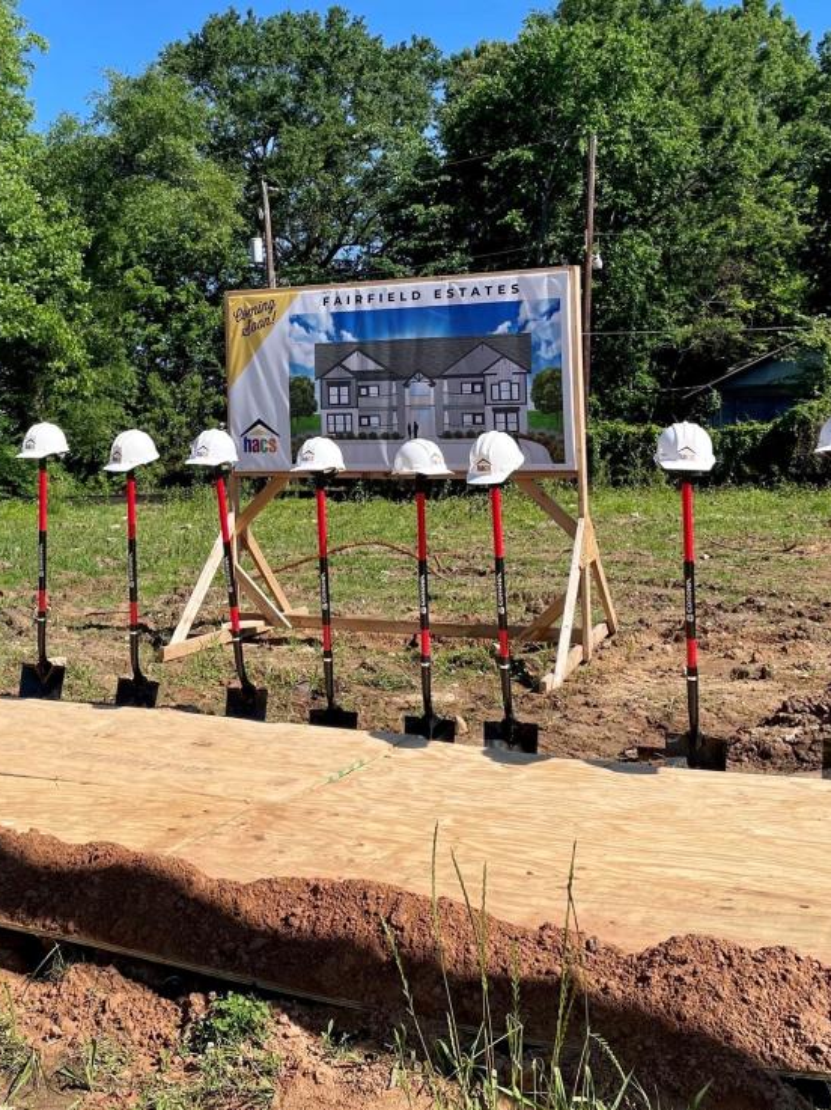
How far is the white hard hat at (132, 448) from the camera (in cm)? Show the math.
Endpoints: (109, 452), (159, 452)
Physical span ≈ 30.1 cm
Span in the image = 159 - 109 = 50 px
Focal length ≈ 1350 px
Depth = focal length × physical span / span in the image = 1350 × 30.1 / 50 = 812.7 cm
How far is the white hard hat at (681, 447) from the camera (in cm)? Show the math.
Endpoints: (653, 457), (715, 457)
Physical span ≈ 28.8 cm
Span in the image = 715 - 653 = 62 px
Depth = focal length × physical span / span in the image = 1350 × 28.8 / 62 = 627.1 cm
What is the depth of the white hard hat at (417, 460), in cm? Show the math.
Endpoints: (391, 470), (450, 470)
Physical span ≈ 29.4 cm
Span in the image = 450 - 391 = 59 px
Depth = focal length × physical span / span in the image = 1350 × 29.4 / 59 = 672.7 cm
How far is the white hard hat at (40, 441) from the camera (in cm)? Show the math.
Endpoints: (19, 448), (69, 448)
Physical span ≈ 29.8 cm
Span in the image = 69 - 19 = 50 px
Depth = focal length × physical span / span in the image = 1350 × 29.8 / 50 = 804.6 cm
